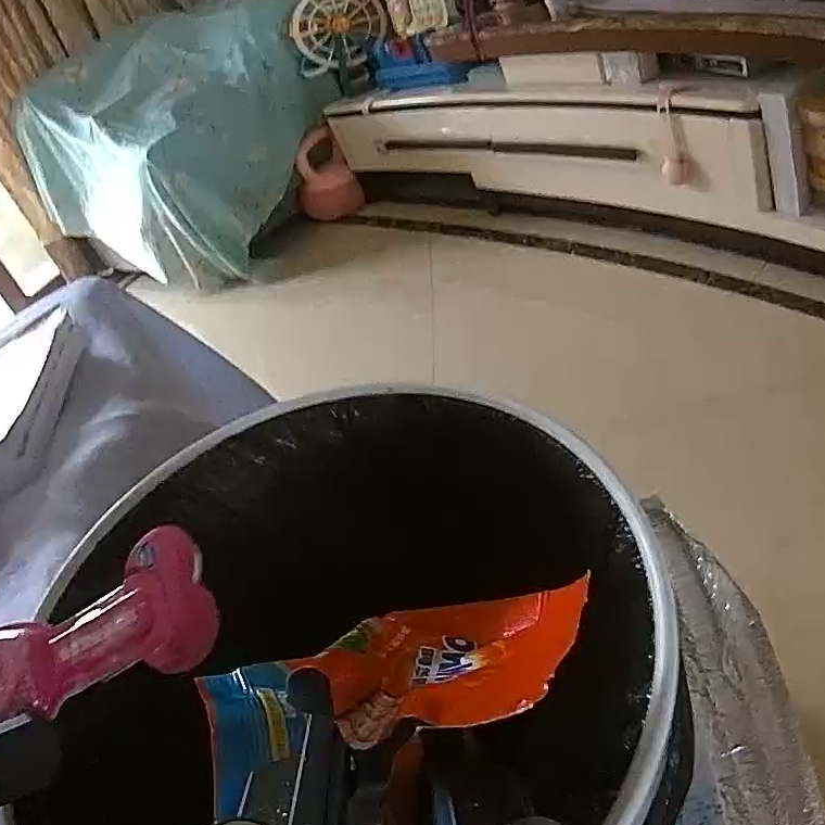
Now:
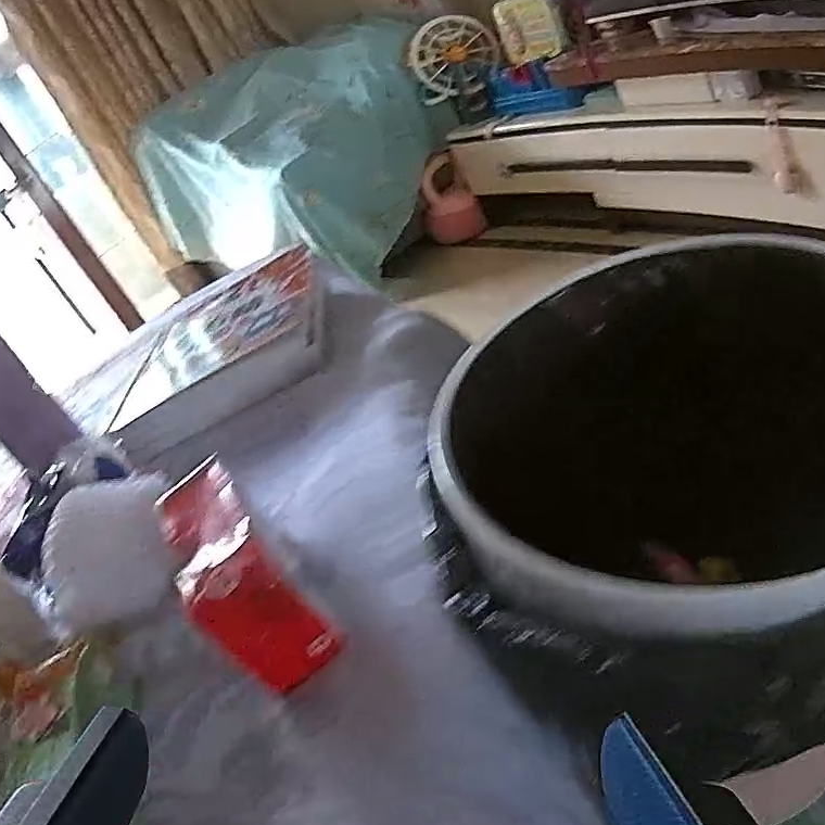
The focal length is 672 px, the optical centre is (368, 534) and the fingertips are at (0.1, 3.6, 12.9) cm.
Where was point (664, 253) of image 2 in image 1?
[340, 398]
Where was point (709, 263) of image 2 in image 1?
[395, 417]
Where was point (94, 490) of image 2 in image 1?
out of view
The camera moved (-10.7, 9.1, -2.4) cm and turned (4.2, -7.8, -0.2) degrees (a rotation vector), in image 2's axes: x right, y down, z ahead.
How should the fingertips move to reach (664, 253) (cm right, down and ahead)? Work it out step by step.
Match in image 1: (340, 398)
Lens distortion: too large to triangulate
Depth by eye ≈ 24.7 cm
Right of the camera ≈ 12.6 cm
Down from the camera ≈ -11.9 cm
Offset = (right, down, depth) − fingertips = (12.6, -11.9, 24.7) − (0.1, 3.6, 12.9) = (12.5, -15.5, 11.8) cm
Between the fingers? no
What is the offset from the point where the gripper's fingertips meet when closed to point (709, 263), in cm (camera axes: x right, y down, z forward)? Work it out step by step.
Match in image 1: (395, 417)
Lens distortion: too large to triangulate
Depth by eye ≈ 23.9 cm
Right of the camera ≈ 14.3 cm
Down from the camera ≈ -11.4 cm
Offset = (right, down, depth) − fingertips = (14.3, -11.4, 23.9) − (0.1, 3.6, 12.9) = (14.2, -15.0, 11.0) cm
Between the fingers? no
